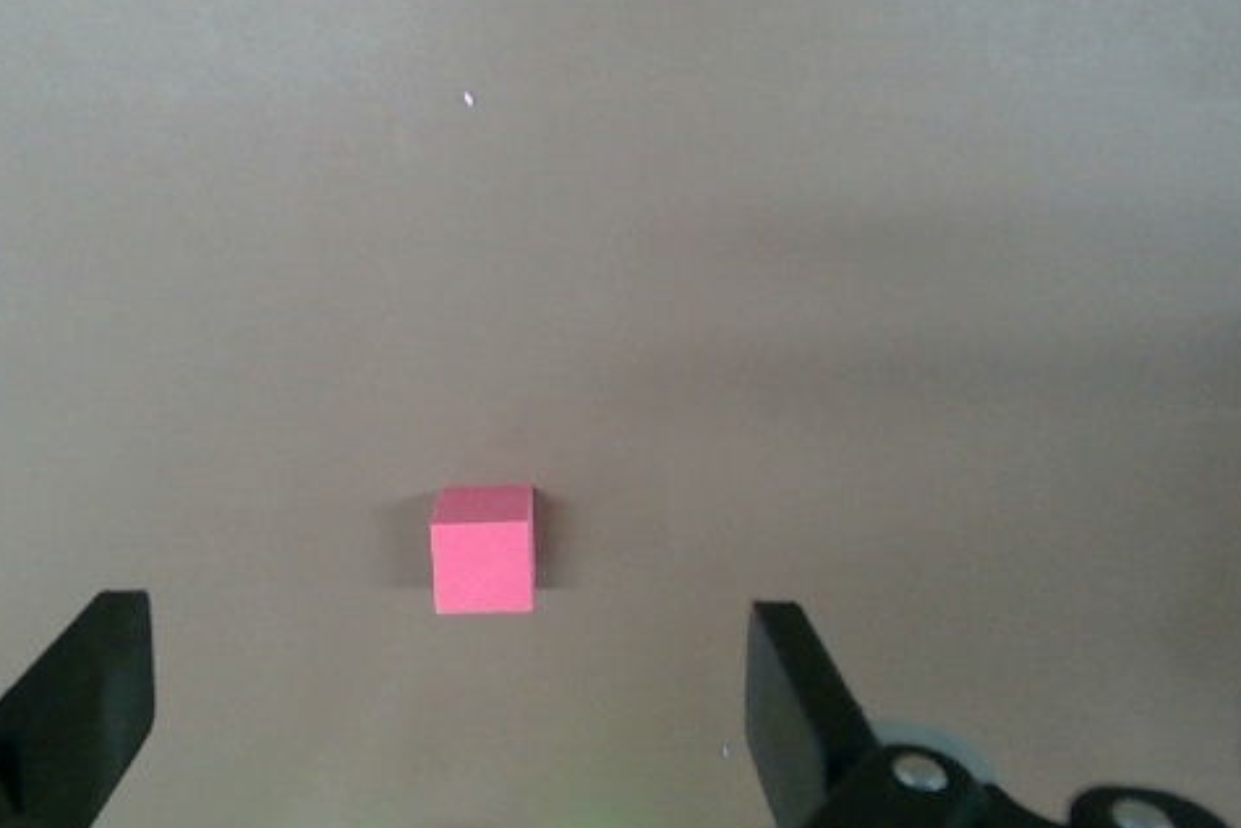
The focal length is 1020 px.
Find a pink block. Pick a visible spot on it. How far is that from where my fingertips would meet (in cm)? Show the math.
Where the fingertips would meet: pixel (451, 652), depth: about 16.4 cm
Pink block: pixel (482, 521), depth: about 62.4 cm
Forward = object depth - fingertip depth = 62.4 - 16.4 = 46.0 cm
Right of the fingertips: about -1.0 cm
Down from the fingertips: about 9.3 cm
Distance = sqrt(forward^2 + right^2 + down^2) = sqrt(46.0^2 + (-1.0)^2 + 9.3^2) = 46.9 cm
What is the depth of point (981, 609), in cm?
67.4
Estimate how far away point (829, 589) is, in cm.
67.5
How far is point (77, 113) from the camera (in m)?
0.634
